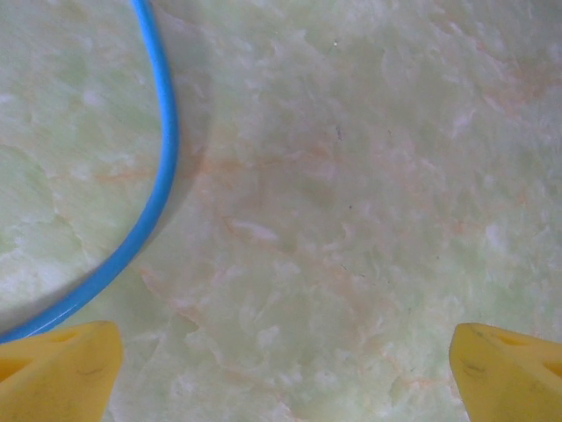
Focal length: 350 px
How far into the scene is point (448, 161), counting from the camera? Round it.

About 28 centimeters from the camera.

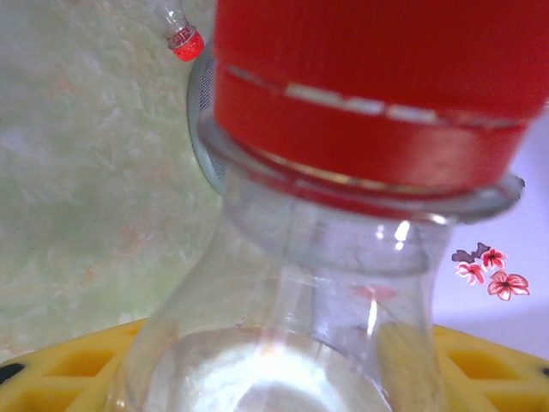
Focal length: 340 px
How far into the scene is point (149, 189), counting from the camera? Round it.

About 32 centimeters from the camera.

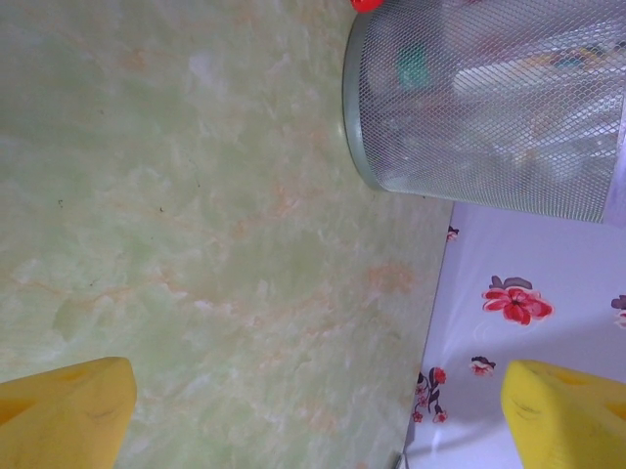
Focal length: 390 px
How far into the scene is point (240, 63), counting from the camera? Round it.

About 25 centimeters from the camera.

